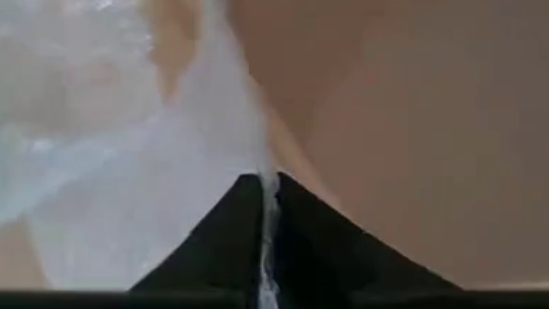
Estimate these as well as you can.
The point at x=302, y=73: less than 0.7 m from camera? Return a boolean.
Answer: true
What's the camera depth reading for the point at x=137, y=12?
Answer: 0.310 m
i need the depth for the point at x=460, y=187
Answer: 0.253 m
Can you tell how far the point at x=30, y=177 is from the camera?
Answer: 0.246 m
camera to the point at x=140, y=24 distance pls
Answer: 0.308 m
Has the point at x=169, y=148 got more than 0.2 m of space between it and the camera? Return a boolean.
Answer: true
